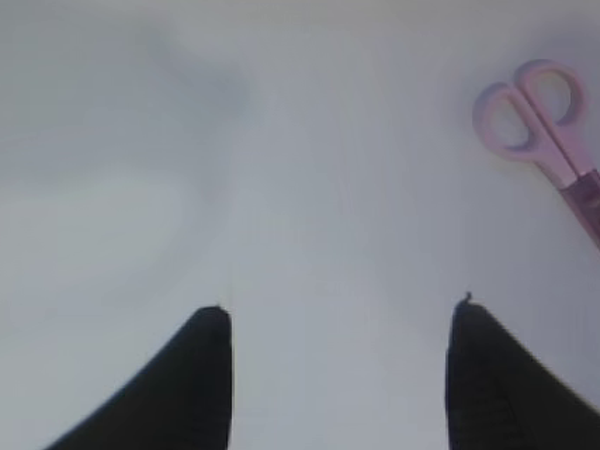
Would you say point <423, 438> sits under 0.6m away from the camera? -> yes
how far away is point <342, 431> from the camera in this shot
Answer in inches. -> 12.1in
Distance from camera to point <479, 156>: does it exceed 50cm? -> no
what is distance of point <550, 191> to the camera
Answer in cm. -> 31.1cm
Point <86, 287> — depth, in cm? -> 30.0cm
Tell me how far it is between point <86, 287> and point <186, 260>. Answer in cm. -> 4.3cm
